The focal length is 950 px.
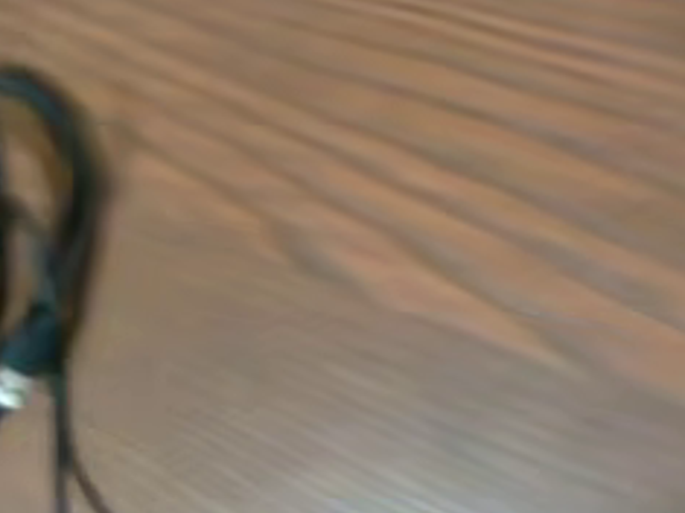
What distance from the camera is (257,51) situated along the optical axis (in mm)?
321

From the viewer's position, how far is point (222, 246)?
31.2 cm

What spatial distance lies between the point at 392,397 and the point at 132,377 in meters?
0.09

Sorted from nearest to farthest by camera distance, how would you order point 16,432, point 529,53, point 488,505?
point 488,505, point 529,53, point 16,432

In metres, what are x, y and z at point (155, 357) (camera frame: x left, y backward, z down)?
(0.063, -0.315, 0.034)

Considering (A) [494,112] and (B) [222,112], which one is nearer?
(A) [494,112]

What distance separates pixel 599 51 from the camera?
0.27m

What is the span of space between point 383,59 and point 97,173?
0.11m

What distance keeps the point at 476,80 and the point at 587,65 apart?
0.03m

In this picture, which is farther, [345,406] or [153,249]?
[153,249]

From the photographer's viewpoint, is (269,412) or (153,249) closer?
(269,412)

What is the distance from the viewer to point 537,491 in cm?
25.7

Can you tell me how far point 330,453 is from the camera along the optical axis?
28.2cm

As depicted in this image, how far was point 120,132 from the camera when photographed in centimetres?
34.0

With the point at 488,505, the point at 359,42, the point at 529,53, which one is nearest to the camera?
the point at 488,505

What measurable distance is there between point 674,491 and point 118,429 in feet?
0.57

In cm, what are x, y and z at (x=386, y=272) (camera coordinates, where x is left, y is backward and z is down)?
(-1.2, -28.7, 0.5)

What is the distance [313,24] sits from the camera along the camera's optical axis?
0.31 meters

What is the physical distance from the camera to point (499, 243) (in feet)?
0.90

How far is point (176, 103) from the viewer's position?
33.2 cm

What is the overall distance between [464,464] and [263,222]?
100 mm

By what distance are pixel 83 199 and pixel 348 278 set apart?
112 mm

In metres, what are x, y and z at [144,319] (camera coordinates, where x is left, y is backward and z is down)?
(0.068, -0.319, 0.022)
